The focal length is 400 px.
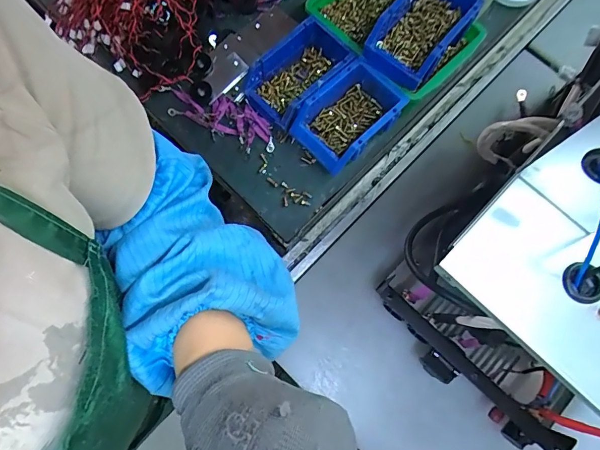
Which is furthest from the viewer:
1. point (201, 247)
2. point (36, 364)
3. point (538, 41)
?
point (538, 41)

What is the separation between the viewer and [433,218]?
583 mm

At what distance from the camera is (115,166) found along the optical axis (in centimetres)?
25.3

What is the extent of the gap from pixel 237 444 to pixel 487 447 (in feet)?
1.766

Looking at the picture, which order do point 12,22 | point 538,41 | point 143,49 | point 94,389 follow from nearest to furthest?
point 12,22, point 94,389, point 143,49, point 538,41

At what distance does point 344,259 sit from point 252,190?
0.186 metres

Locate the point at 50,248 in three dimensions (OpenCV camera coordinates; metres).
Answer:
(-0.123, 0.012, 0.195)

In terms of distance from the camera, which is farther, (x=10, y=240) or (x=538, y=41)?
(x=538, y=41)

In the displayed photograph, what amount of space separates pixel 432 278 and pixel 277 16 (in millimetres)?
535

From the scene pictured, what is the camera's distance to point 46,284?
19.4 cm

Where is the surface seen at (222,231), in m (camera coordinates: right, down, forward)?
(-0.056, 0.004, 0.285)

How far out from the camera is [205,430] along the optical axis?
7.70 inches

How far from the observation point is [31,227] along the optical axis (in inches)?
7.28

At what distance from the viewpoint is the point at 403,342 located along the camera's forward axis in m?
0.603

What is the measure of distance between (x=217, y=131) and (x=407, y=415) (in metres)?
0.532

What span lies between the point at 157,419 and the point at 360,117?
517mm

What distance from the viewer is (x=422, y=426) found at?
0.587 m

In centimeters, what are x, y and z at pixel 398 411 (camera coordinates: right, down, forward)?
(14.7, 27.9, 59.8)

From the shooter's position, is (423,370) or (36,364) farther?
(423,370)

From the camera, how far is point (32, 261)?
0.187 meters

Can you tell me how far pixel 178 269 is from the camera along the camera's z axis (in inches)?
10.34

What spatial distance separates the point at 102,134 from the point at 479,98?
2.247 feet

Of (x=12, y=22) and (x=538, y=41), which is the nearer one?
(x=12, y=22)
